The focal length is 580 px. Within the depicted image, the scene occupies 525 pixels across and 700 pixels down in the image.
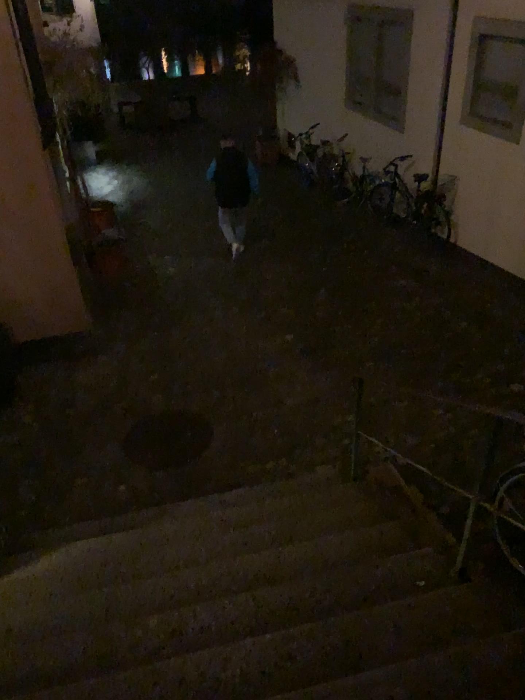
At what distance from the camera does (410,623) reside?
2.16m

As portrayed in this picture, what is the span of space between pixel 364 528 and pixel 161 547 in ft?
3.65

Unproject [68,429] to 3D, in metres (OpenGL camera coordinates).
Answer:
(-1.58, -0.71, -4.73)

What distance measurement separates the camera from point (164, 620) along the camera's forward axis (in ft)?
7.95

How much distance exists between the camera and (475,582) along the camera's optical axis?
94.9 inches

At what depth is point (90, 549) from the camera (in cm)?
332

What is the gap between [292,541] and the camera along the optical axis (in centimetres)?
302

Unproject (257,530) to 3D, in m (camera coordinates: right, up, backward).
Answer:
(-0.02, -1.05, -3.22)

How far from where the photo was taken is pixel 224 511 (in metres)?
3.59

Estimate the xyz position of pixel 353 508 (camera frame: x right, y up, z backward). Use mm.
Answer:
(530, -963, -3355)

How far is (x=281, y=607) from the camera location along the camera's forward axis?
2408mm

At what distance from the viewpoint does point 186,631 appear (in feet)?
7.59

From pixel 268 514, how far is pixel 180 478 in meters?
0.96

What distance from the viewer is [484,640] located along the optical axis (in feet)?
6.57

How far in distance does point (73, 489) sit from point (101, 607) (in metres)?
1.63
